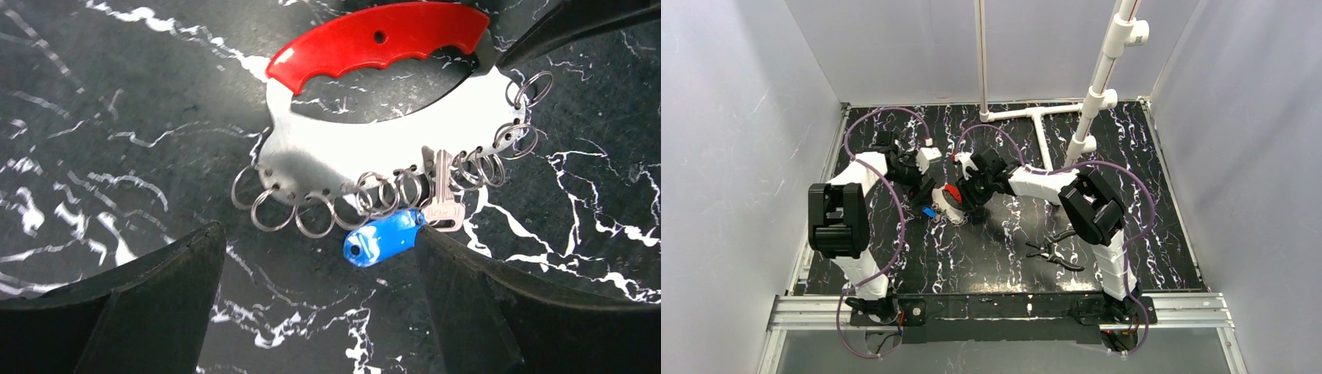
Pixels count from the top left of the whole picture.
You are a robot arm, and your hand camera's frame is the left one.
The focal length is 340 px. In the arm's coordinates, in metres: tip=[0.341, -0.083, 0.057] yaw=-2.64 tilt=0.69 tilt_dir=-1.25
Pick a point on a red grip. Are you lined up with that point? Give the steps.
Red grip: at (374, 39)
Going straight down, the gripper lands at: (309, 209)
Offset right in the image ≈ 0.032 m
Offset up in the image ≈ 0.087 m
Image right, in the arm's axes = (cos(yaw), sin(yaw)) = (cos(-2.64), sin(-2.64)) = (-0.877, -0.481)
Image up, in the arm's axes = (-sin(yaw), cos(yaw)) = (0.481, -0.877)
Move = offset right × image right + offset up × image up = 0.032 × (-0.877, -0.481) + 0.087 × (0.481, -0.877) = (0.014, -0.092) m
New position = tip + move = (0.341, -0.083) + (0.014, -0.092) = (0.355, -0.175) m
Distance to move = √(0.014² + (-0.092)²) = 0.093 m
Lined up (within 0.02 m)? 0.093 ≥ 0.02, so no
